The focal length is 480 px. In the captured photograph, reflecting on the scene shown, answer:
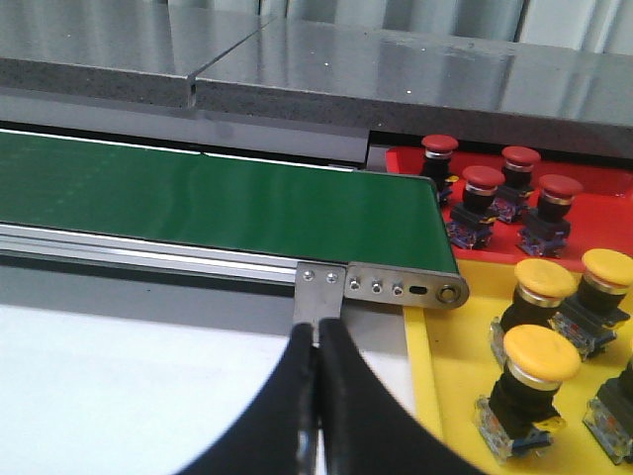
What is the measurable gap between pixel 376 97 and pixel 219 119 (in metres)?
0.20

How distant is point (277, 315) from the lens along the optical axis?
0.38 meters

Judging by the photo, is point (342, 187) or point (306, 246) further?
point (342, 187)

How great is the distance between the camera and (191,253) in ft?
1.07

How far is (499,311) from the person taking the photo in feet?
1.30

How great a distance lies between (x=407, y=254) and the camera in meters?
0.33

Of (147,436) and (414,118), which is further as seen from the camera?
(414,118)

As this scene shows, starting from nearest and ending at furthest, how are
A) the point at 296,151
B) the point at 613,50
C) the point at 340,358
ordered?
the point at 340,358 < the point at 296,151 < the point at 613,50

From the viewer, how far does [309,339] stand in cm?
10.2

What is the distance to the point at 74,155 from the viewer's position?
429 mm

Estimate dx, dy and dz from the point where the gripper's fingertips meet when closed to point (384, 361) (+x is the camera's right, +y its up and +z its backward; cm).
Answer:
(4.5, -6.3, -22.5)

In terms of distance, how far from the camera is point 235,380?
1.051 feet

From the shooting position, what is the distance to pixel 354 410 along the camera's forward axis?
0.08 metres

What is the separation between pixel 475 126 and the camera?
1.904 feet

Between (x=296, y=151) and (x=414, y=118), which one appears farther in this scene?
(x=296, y=151)

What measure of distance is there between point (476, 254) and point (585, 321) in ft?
0.31

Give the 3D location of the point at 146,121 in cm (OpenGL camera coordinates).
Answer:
(-22.8, 14.0, -64.2)

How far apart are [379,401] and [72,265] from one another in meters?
0.40

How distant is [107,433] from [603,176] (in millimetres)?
595

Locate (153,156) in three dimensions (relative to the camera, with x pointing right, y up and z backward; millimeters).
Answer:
(-150, 64, -441)

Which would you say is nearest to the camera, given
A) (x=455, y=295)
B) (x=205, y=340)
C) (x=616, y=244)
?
(x=455, y=295)

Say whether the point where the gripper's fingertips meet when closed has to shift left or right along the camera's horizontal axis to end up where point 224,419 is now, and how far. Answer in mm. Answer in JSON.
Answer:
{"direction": "left", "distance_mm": 59}

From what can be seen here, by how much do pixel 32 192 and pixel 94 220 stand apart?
0.07 meters

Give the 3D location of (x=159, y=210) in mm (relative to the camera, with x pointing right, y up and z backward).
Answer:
(-119, 13, -360)

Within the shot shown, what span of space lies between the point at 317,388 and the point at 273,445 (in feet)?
0.07

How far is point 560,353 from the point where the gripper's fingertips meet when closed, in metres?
0.18

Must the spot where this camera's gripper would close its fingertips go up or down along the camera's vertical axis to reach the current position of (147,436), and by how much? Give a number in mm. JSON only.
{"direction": "down", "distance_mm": 89}
